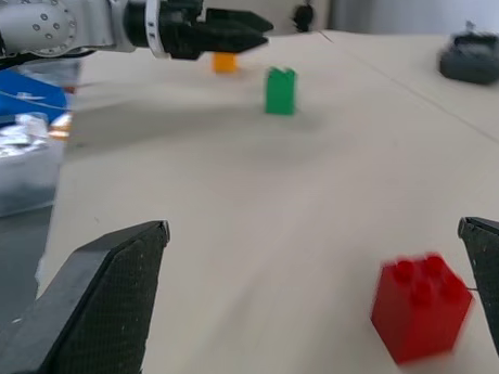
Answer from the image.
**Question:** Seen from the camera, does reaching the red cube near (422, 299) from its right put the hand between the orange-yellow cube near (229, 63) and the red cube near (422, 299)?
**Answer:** No.

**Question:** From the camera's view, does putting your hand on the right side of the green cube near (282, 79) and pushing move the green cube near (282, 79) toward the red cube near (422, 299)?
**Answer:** No.

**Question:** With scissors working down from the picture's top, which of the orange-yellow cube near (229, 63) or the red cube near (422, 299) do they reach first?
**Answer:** The orange-yellow cube.

